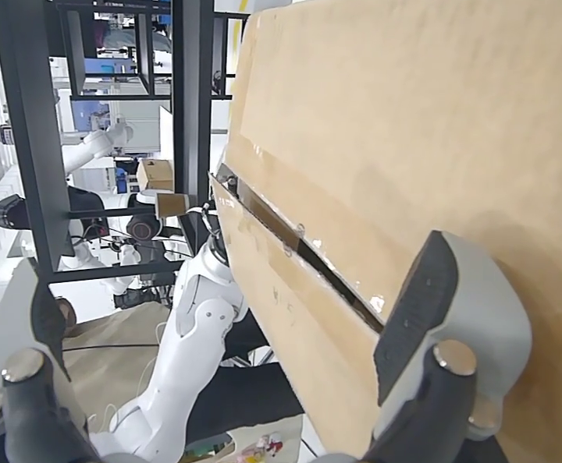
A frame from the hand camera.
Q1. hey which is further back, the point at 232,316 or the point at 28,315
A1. the point at 232,316

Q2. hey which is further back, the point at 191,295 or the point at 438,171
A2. the point at 191,295

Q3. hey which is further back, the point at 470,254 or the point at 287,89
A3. the point at 287,89

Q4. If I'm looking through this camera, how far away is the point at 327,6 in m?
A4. 0.183 m

